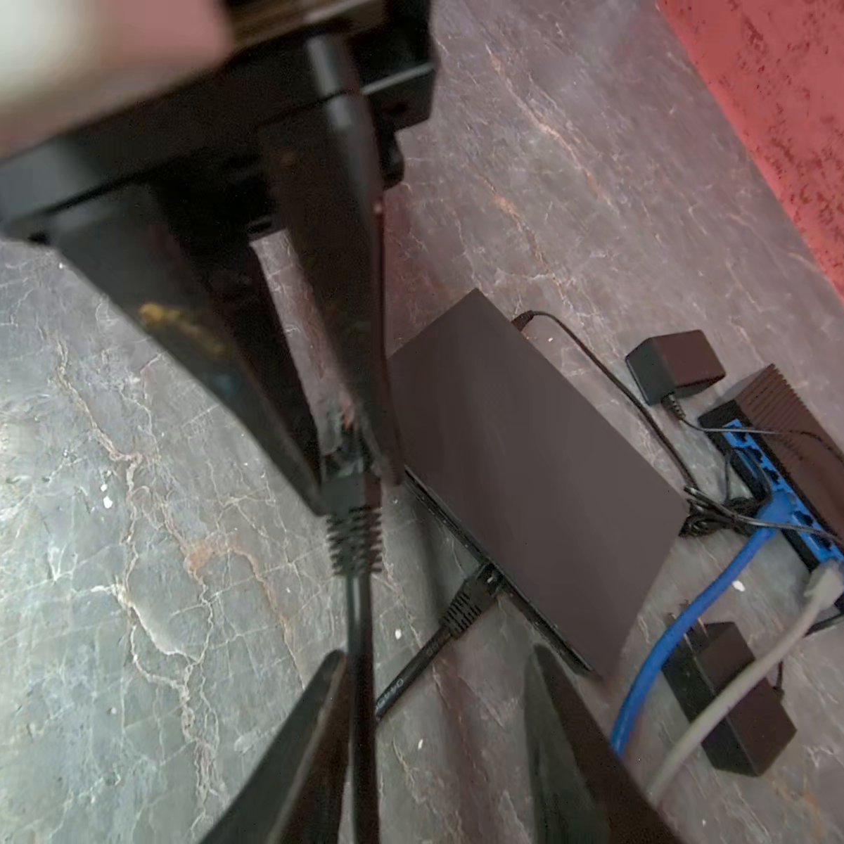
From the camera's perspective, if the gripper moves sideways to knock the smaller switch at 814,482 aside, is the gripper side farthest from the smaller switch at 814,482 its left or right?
left

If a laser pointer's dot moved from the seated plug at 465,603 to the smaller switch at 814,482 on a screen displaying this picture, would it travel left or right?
right

